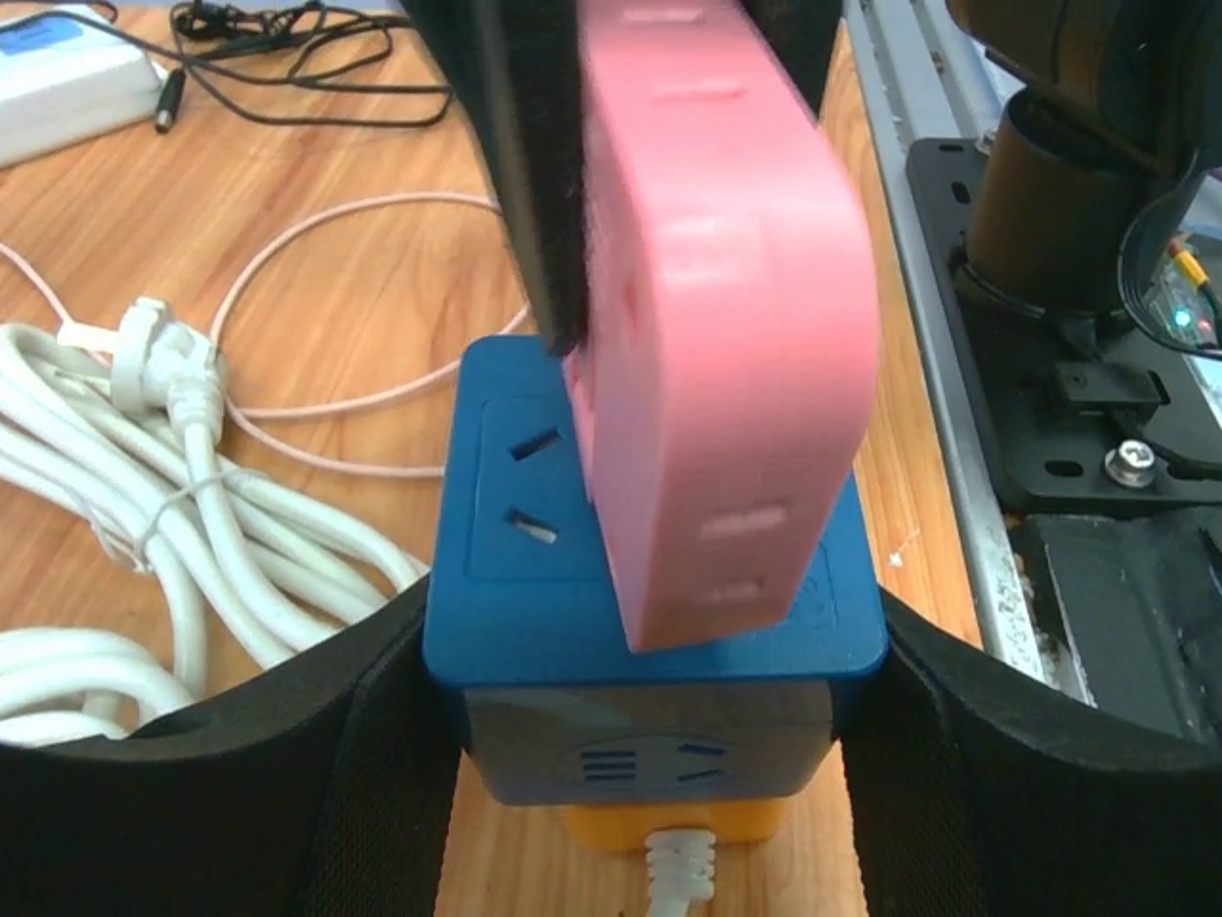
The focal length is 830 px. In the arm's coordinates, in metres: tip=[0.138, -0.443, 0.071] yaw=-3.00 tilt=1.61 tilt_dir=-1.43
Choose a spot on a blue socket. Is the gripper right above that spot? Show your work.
Blue socket: pixel (512, 501)
Where the gripper would land: (667, 722)
Gap right in the image ≈ -0.018 m
Gap up in the image ≈ -0.016 m, ignoring height (the point only appears above the landing spot because of the viewpoint)
Image right, in the arm's axes = (cos(yaw), sin(yaw)) = (cos(-3.00), sin(-3.00)) = (-0.990, -0.141)
Image up, in the arm's axes = (-sin(yaw), cos(yaw)) = (0.141, -0.990)
Move = gap right × image right + gap up × image up = -0.018 × (-0.990, -0.141) + (-0.016) × (0.141, -0.990) = (0.016, 0.018) m
New position = tip + move = (0.138, -0.443) + (0.016, 0.018) = (0.154, -0.425) m
Distance to move = √(0.016² + 0.018²) = 0.024 m
Lined up (within 0.02 m)? 0.024 ≥ 0.02, so no
